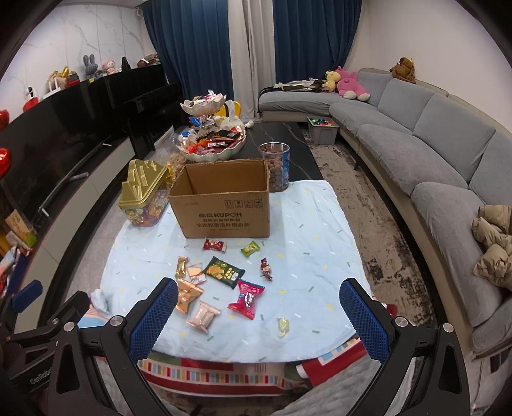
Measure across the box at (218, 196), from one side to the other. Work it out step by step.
Actual span ≈ 20.7 cm
Opposite edges: (218, 161), (219, 237)
Span in the image = √((219 − 218)² + (237 − 161)²) = 76 px
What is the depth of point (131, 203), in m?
0.501
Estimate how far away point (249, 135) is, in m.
1.026
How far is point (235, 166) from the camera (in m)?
0.521
